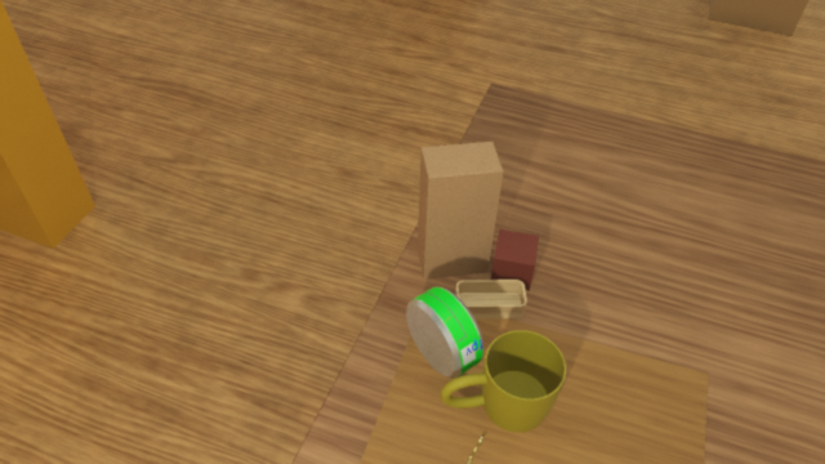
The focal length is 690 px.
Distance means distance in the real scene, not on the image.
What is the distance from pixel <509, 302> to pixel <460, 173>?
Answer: roughly 16.8 centimeters
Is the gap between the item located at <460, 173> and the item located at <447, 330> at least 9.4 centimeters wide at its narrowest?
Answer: no
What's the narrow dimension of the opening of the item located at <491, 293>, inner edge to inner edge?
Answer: roughly 3.1 centimeters
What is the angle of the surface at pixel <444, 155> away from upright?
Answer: roughly 90 deg
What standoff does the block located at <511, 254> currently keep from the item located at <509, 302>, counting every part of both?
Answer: roughly 0.7 centimeters
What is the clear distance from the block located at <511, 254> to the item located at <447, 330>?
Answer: roughly 8.4 centimeters
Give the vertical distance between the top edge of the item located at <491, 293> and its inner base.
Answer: roughly 1.9 centimeters
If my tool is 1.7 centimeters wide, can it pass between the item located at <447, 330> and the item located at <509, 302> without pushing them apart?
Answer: yes
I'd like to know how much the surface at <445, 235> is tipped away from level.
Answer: roughly 90 deg
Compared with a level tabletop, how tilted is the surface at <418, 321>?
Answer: roughly 90 deg
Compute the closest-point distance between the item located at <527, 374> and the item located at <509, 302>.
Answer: roughly 6.4 centimeters
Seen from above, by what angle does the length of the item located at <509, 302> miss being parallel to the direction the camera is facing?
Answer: roughly 87 deg
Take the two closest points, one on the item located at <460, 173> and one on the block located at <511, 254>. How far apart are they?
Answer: roughly 0.5 centimeters
